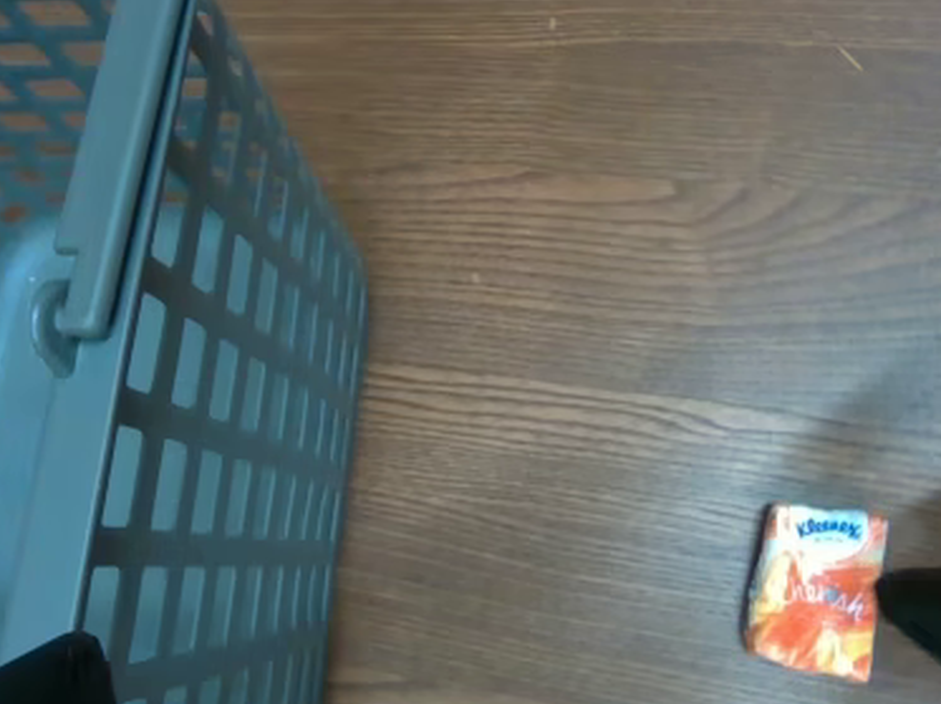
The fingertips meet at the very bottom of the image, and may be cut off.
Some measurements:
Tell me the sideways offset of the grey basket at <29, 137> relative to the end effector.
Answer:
left 10.3 inches
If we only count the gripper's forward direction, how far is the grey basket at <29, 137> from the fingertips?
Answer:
14.3 inches
